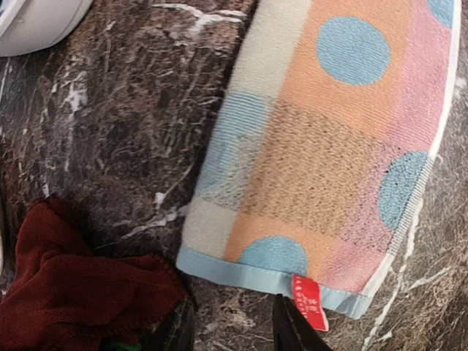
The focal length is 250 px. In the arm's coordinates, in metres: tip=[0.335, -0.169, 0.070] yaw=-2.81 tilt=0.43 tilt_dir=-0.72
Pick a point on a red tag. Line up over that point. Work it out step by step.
Red tag: at (306, 290)
Where the gripper would land: (249, 270)
Offset right in the image ≈ 0.031 m
Offset up in the image ≈ -0.009 m
Image right, in the arm's axes = (cos(yaw), sin(yaw)) = (cos(-2.81), sin(-2.81)) = (-0.946, -0.326)
Image up, in the arm's axes = (-sin(yaw), cos(yaw)) = (0.326, -0.946)
Move = offset right · image right + offset up · image up = 0.031 · (-0.946, -0.326) + (-0.009) · (0.326, -0.946) = (-0.032, -0.002) m
Goal = tip + move = (0.335, -0.169) + (-0.032, -0.002) = (0.303, -0.171) m
Distance to move = √((-0.032)² + (-0.002)²) = 0.032 m
Already lined up (within 0.02 m)? 0.032 ≥ 0.02, so no
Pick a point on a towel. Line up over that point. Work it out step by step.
Towel: at (325, 140)
Where the gripper would land: (249, 270)
Offset right in the image ≈ 0.040 m
Offset up in the image ≈ 0.071 m
Image right, in the arm's axes = (cos(yaw), sin(yaw)) = (cos(-2.81), sin(-2.81)) = (-0.946, -0.326)
Image up, in the arm's axes = (-sin(yaw), cos(yaw)) = (0.326, -0.946)
Move = offset right · image right + offset up · image up = 0.040 · (-0.946, -0.326) + 0.071 · (0.326, -0.946) = (-0.015, -0.080) m
Goal = tip + move = (0.335, -0.169) + (-0.015, -0.080) = (0.320, -0.249) m
Distance to move = √((-0.015)² + (-0.080)²) = 0.081 m
Already lined up (within 0.02 m)? 0.081 ≥ 0.02, so no
